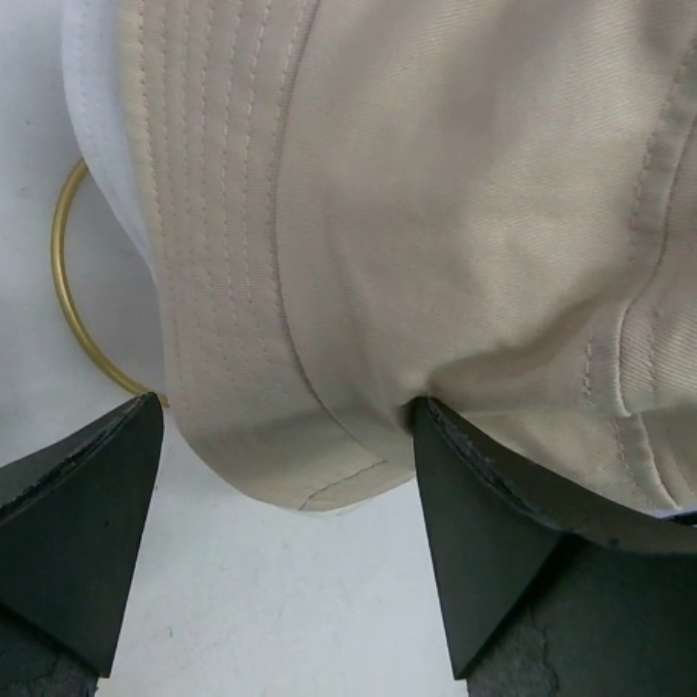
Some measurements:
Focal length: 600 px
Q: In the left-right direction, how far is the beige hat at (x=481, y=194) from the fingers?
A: 40 millimetres right, approximately.
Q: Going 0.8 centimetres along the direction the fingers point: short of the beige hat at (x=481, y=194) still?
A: yes
